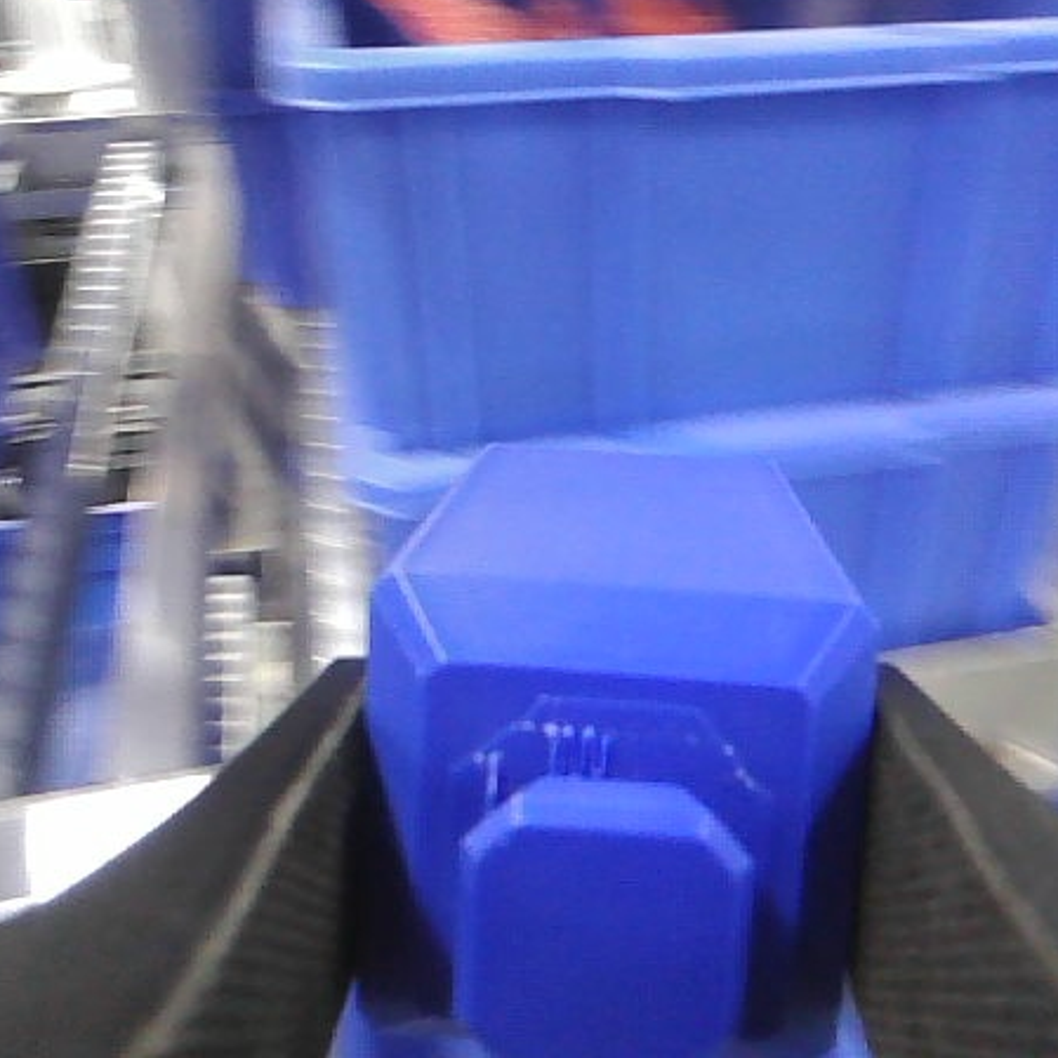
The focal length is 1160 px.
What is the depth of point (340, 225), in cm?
40.4
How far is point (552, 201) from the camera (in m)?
0.420
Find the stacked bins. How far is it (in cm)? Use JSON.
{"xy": [762, 234], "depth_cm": 44.7}
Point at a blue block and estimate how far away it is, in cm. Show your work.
Pixel: (616, 602)
Edge pixels: (375, 751), (861, 751)
Apparent size = 861 - 375 = 486 px
Actual size: about 4.2 cm
Distance = focal length * actual size / apparent size = 1160 * 4.2 / 486 = 10.0 cm
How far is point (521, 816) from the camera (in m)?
0.089
